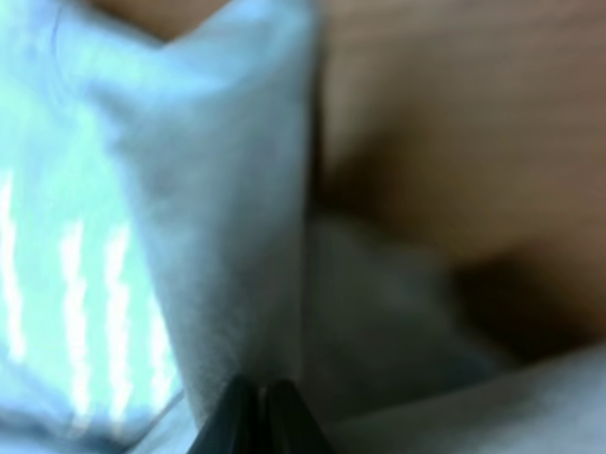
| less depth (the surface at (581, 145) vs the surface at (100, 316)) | the surface at (581, 145) |
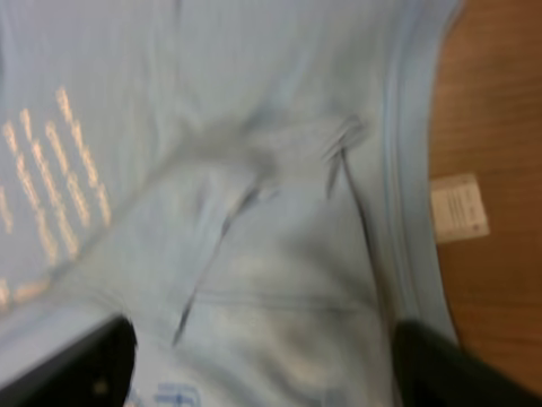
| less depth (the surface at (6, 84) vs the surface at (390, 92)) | the surface at (390, 92) |
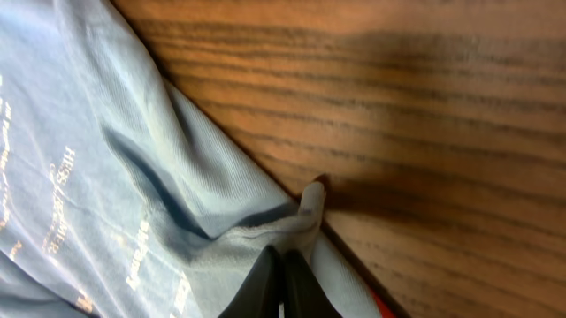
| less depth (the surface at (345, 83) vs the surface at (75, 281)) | the surface at (345, 83) |
